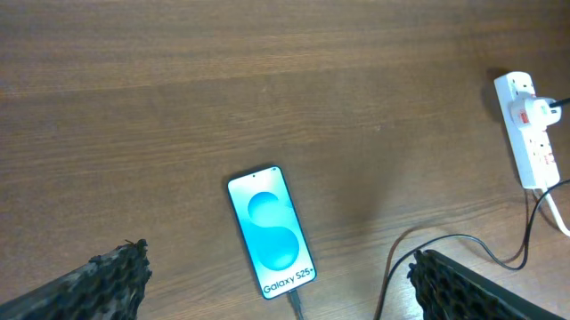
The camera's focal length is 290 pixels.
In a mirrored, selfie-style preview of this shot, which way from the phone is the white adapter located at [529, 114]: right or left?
Left
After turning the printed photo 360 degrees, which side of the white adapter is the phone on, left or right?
Left
